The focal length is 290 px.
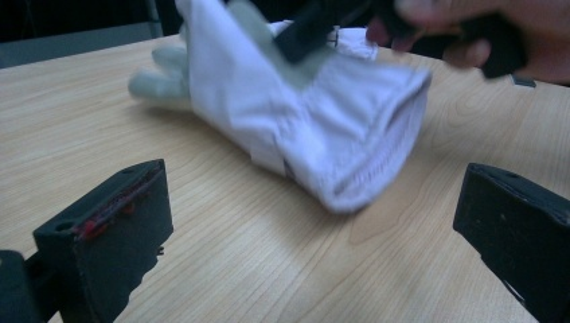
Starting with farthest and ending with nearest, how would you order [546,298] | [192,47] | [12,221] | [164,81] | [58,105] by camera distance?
[58,105], [164,81], [192,47], [12,221], [546,298]

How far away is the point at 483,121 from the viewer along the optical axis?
27.1cm

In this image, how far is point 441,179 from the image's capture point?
203 mm

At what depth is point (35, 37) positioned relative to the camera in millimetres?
1184

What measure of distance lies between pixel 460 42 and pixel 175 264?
0.219 m

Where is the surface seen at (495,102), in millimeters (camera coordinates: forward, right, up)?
(304, 221, 62)

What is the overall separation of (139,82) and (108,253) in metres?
0.238

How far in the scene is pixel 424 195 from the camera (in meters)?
0.190

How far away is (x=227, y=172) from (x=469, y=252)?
0.154 meters

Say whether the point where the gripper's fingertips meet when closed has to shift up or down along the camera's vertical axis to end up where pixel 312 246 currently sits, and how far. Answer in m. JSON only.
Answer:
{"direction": "down", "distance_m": 0.038}

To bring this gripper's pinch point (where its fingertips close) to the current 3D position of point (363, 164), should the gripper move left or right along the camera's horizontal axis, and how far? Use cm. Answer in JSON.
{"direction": "right", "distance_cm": 3.4}

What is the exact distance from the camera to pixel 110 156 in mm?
219

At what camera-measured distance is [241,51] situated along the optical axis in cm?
19.5

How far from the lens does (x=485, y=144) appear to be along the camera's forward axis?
239mm

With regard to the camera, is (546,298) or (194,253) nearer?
(546,298)

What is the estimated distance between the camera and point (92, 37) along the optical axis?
1.322m

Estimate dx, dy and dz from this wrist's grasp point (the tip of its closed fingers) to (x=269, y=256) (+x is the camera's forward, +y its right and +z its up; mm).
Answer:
(38, -18, -42)

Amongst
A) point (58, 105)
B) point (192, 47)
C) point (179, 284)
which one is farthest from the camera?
point (58, 105)

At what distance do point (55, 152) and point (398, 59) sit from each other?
41.8 cm

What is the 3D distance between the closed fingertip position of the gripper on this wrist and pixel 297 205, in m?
0.071

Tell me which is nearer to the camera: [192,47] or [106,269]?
[106,269]

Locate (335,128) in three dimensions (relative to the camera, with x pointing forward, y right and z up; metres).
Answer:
(0.175, 0.030, 0.020)

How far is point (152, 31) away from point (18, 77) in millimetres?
1358

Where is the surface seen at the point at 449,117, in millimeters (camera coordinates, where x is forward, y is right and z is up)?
(277, 157, 42)

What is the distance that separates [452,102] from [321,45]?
0.182 metres

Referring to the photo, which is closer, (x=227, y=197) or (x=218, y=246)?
(x=218, y=246)

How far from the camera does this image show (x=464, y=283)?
0.460ft
